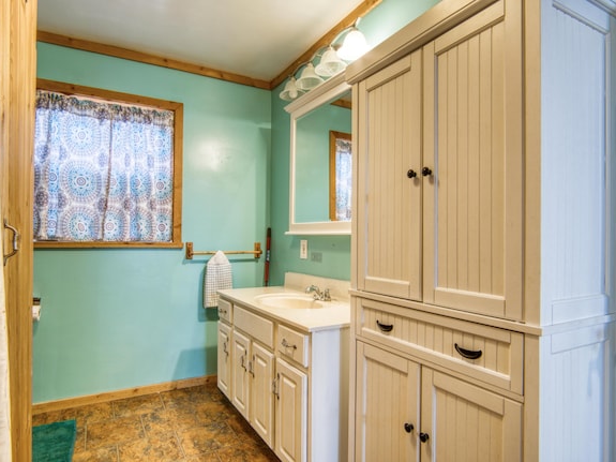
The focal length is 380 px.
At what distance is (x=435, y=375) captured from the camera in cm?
129

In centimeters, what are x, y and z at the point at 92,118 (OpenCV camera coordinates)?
(-158, -83, 274)

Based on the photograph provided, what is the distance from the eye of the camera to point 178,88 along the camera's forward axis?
3044 millimetres

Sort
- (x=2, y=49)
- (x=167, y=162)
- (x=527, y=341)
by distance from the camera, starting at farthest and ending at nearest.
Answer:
(x=167, y=162) → (x=527, y=341) → (x=2, y=49)

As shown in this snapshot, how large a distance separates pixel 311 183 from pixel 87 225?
1660 millimetres

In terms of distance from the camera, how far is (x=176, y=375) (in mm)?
3026

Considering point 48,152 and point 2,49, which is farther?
point 48,152

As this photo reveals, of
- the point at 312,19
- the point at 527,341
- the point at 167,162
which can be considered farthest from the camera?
the point at 167,162

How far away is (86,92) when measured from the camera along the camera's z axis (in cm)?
271

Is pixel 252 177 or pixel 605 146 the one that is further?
pixel 252 177

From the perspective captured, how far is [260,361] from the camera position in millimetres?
2122

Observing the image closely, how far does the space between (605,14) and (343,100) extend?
4.43 feet

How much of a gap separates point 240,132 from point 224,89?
0.38 meters

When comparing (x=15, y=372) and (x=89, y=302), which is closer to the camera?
(x=15, y=372)

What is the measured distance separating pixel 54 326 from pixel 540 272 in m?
2.95

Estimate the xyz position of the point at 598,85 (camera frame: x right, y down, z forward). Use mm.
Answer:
(904, -454, 1211)

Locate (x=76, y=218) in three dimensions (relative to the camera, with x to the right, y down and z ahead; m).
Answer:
(-1.67, -0.09, 2.69)

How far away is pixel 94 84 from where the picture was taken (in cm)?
275

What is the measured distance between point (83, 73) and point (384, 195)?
248 centimetres

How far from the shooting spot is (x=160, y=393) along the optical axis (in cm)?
292

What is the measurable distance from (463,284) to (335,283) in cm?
126

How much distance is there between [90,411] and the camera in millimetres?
2634

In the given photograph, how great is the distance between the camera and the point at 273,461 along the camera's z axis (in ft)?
6.93
